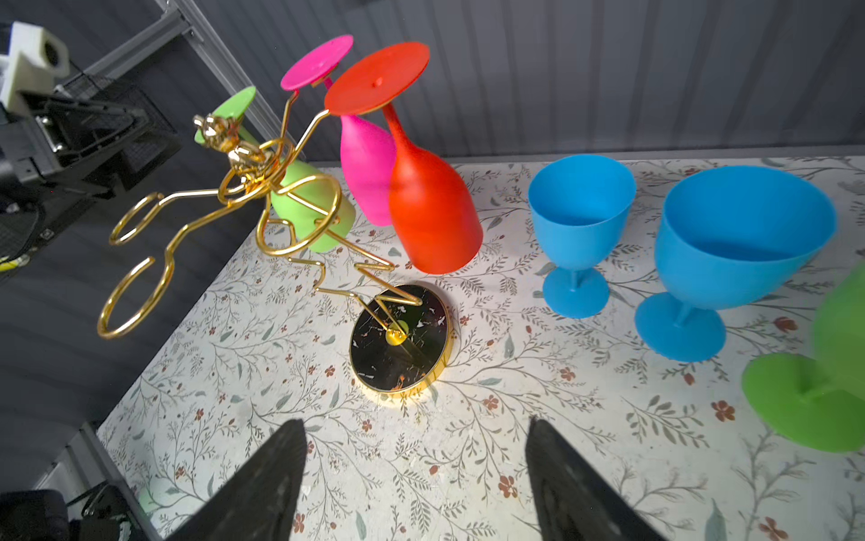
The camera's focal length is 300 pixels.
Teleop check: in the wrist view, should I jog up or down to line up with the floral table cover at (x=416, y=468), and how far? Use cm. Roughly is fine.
down by 26
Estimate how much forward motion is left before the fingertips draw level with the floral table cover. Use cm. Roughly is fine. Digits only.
15
